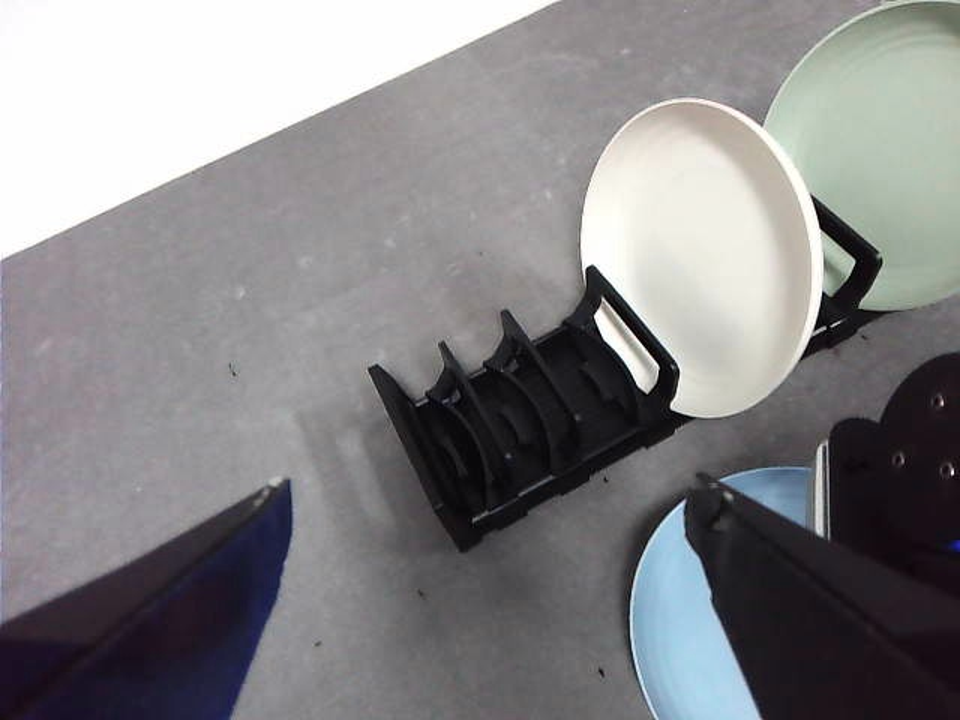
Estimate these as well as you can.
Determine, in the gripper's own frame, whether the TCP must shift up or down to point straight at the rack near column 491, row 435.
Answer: Down
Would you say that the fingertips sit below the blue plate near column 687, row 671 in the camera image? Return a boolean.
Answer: False
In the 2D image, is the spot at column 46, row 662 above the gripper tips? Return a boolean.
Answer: False
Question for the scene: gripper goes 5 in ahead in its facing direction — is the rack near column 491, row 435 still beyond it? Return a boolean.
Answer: True
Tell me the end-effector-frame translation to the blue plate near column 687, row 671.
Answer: Right 4.5 in, down 9.4 in, forward 7.7 in
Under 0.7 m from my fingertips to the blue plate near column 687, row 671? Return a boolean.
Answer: True
